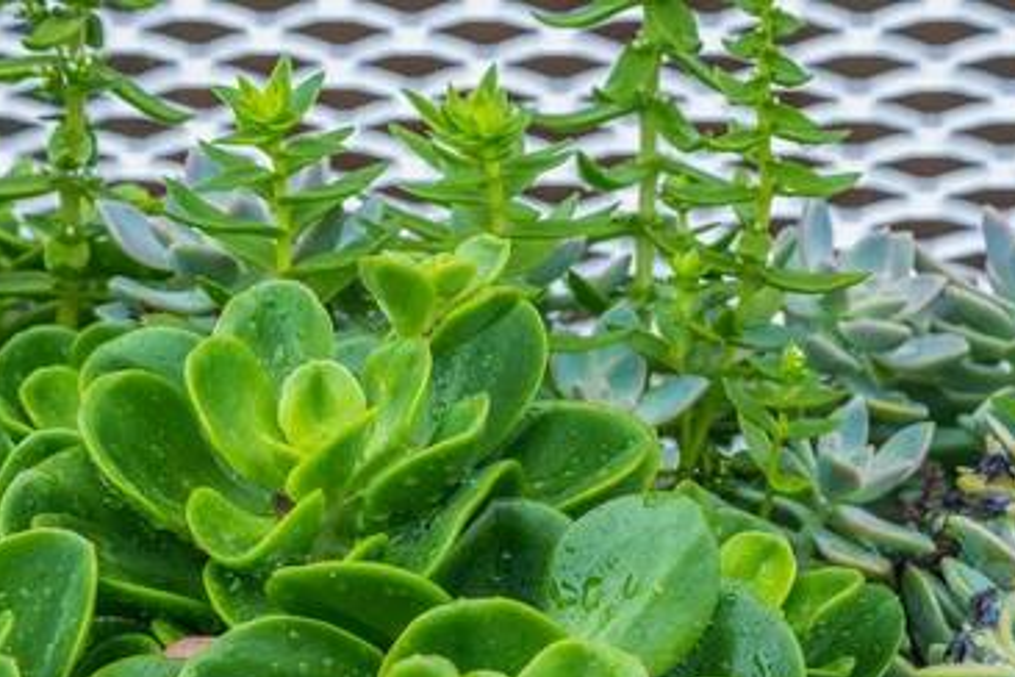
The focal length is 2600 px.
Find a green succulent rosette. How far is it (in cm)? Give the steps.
Location: (306, 434)
Endpoints: (1, 478), (639, 423)
Apparent span = √((639 - 1)² + (478 - 423)²) = 640 px
True span ≈ 13.0 cm
Distance from the camera = focal length × true span / apparent span = 2600 × 13.0 / 640 = 52.8 cm
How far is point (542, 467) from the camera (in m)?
0.552
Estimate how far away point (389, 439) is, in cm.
51.7
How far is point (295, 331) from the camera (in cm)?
55.1
